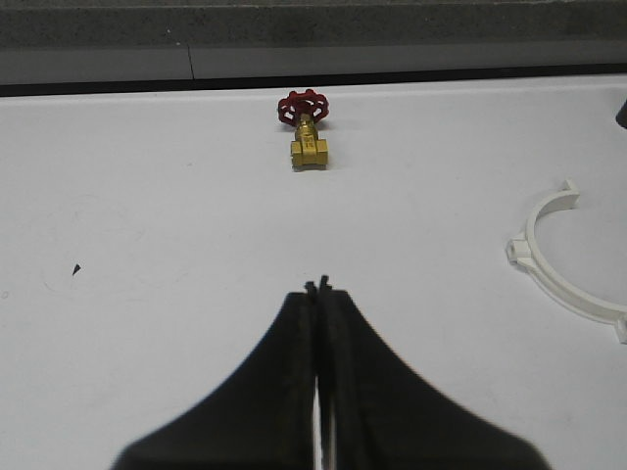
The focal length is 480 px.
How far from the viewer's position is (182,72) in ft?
1.740

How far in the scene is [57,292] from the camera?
37.1cm

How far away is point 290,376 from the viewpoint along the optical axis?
81mm

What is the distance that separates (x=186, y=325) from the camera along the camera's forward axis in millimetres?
357

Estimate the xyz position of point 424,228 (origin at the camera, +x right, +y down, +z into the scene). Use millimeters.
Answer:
(97, 14, 423)

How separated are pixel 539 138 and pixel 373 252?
235mm

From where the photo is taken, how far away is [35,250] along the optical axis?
39.5cm

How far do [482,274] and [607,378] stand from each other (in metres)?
0.109

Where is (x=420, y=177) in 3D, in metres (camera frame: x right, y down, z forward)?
(0.102, -0.034, 0.462)

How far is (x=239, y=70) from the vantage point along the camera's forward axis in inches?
21.05

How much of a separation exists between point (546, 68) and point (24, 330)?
23.36 inches

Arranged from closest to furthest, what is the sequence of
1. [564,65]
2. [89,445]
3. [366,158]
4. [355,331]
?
[355,331] < [89,445] < [366,158] < [564,65]

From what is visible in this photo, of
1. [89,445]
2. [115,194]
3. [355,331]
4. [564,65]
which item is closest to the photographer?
[355,331]

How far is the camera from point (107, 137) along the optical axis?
48.3 centimetres

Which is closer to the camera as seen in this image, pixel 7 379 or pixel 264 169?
pixel 7 379

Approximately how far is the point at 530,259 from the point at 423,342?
0.377 feet

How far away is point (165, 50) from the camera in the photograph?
1.649 feet

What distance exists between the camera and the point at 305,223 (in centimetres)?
42.2

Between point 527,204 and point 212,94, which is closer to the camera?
point 527,204

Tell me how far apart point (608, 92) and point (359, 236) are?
14.48 inches

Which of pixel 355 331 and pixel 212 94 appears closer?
pixel 355 331

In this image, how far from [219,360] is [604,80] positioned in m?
0.538

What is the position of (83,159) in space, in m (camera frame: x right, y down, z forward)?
(-0.220, -0.052, 0.463)
